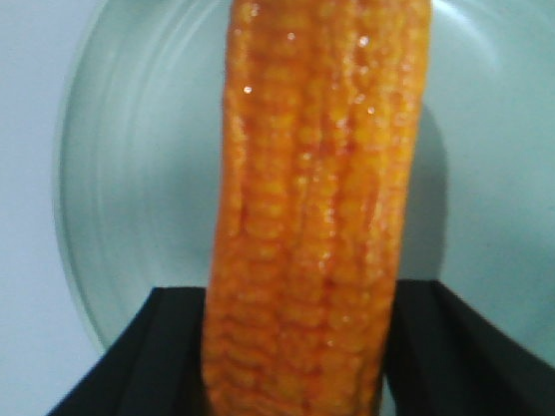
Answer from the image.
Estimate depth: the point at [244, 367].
Close to 3.7 inches.
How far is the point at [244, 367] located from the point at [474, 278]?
They're about 3.3 inches apart.
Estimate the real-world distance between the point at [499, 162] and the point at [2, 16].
Approximately 8.1 inches.
